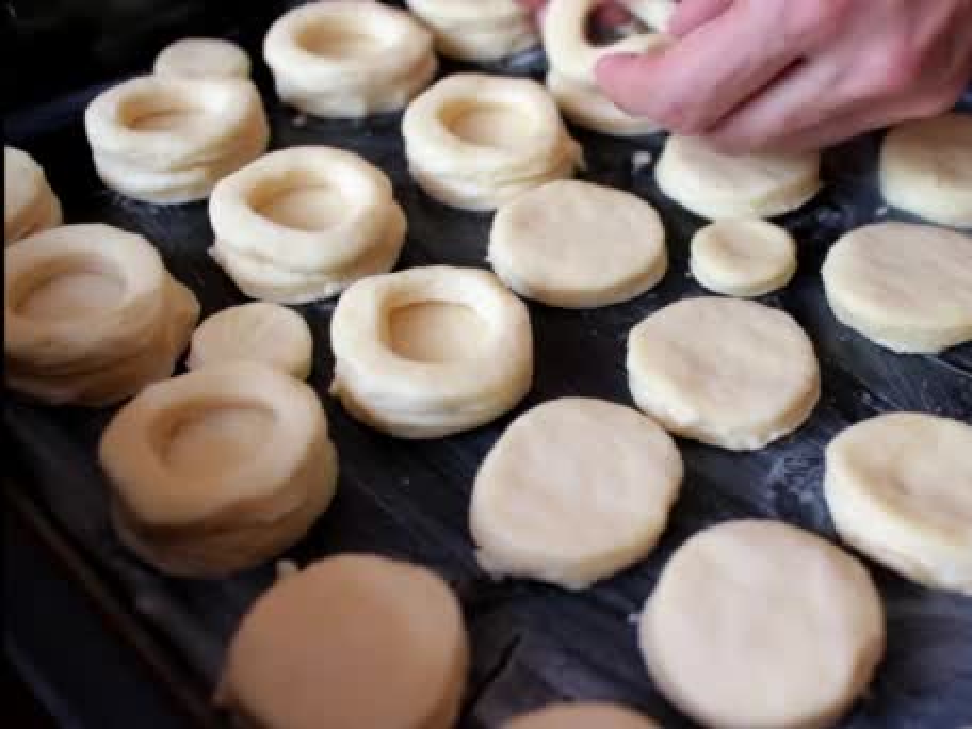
width of the raw dough round at column 218, row 470 in scene (meters) = 0.059
the raw dough round at column 218, row 470 observed depth (meters) = 0.490
